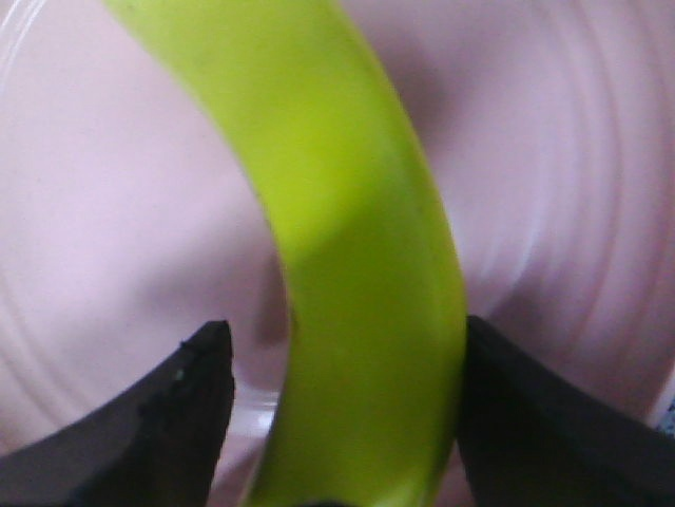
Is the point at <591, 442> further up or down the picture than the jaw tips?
down
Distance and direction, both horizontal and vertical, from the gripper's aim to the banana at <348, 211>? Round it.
0 cm to the right / 4 cm up
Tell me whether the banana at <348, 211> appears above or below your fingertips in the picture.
above
